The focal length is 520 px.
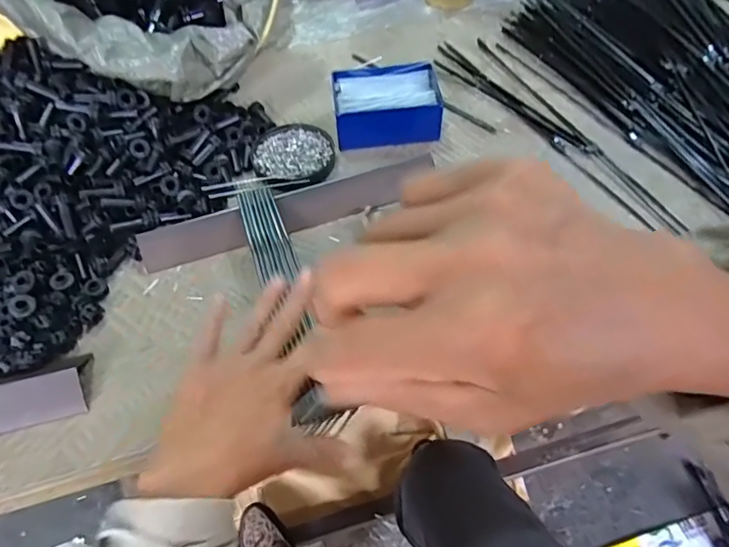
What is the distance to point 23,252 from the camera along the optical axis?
17.41 inches

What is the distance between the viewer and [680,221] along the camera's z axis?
48.1 cm

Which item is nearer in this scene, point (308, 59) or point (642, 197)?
point (642, 197)

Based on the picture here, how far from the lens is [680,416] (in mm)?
207

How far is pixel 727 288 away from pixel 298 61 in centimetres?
59.4

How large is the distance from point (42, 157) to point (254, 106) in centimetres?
22.4

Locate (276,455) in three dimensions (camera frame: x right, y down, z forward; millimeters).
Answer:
(-53, 108, 308)

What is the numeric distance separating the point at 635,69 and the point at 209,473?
1.930ft

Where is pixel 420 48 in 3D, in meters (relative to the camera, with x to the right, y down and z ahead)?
(0.071, -0.290, 0.674)

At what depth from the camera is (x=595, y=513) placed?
3.520ft

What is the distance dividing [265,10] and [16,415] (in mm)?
450

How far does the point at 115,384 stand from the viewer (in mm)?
402

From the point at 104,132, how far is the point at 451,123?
35.8 centimetres

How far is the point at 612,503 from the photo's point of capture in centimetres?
107.9

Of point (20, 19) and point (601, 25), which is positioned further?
point (601, 25)

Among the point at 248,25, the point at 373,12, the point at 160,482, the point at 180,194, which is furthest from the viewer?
the point at 373,12

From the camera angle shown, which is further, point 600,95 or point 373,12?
point 373,12

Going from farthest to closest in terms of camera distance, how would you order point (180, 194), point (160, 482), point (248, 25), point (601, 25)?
point (601, 25), point (248, 25), point (180, 194), point (160, 482)

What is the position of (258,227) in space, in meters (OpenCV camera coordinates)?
(-0.095, -0.041, 0.461)

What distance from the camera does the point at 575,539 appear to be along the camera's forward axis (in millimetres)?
1046

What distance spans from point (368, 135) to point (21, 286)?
35.1 centimetres

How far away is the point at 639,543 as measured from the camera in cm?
104.2

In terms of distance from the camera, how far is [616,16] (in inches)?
25.24
